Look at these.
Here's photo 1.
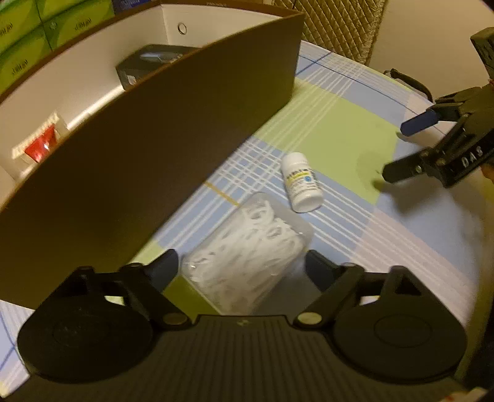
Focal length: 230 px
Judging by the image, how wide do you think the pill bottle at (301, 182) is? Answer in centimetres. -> 2.7 cm
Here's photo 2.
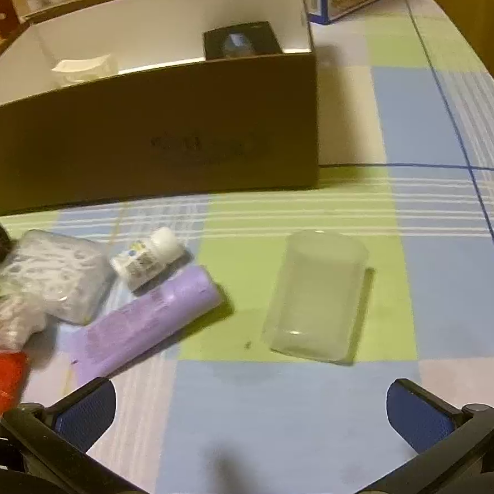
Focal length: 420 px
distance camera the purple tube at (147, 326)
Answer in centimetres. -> 26.5 cm
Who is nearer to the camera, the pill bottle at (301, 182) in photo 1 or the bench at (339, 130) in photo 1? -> The pill bottle
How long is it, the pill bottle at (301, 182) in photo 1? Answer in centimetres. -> 5.4 cm
